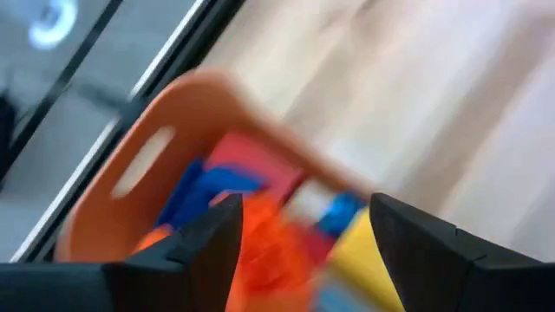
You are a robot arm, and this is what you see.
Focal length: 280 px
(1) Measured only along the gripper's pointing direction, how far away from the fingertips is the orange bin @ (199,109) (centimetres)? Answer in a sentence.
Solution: The gripper's remaining advance to be level with the orange bin @ (199,109) is 7.9 centimetres.
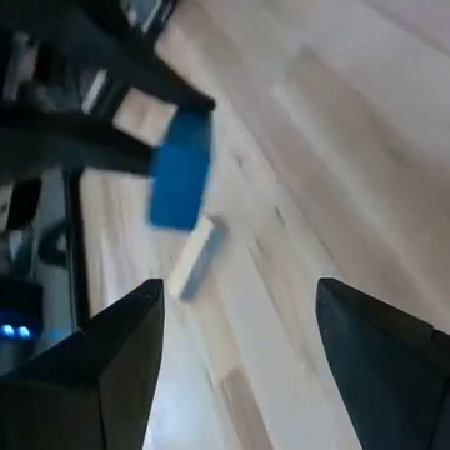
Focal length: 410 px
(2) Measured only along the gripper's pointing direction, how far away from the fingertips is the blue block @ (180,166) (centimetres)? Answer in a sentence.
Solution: The gripper's remaining advance to be level with the blue block @ (180,166) is 3.0 centimetres.
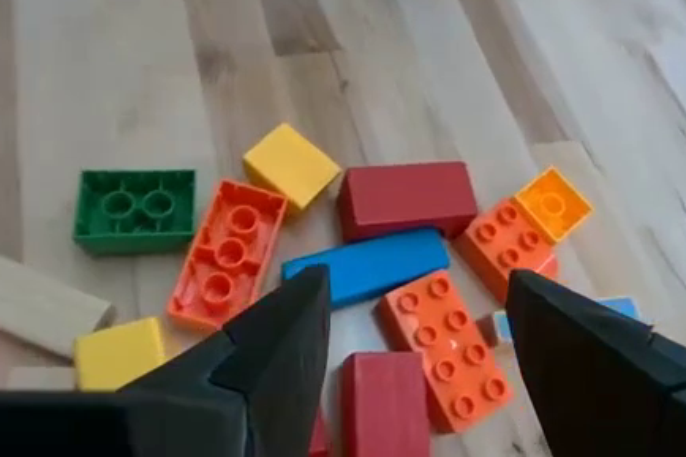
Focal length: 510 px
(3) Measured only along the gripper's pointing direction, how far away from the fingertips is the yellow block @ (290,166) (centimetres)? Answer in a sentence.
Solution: The gripper's remaining advance to be level with the yellow block @ (290,166) is 13.7 centimetres.
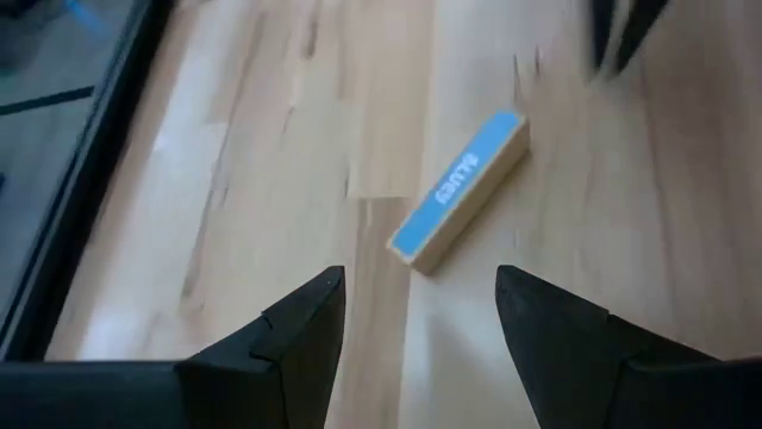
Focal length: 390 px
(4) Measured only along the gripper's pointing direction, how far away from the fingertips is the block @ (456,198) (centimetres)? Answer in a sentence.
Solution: The gripper's remaining advance to be level with the block @ (456,198) is 5.2 centimetres.
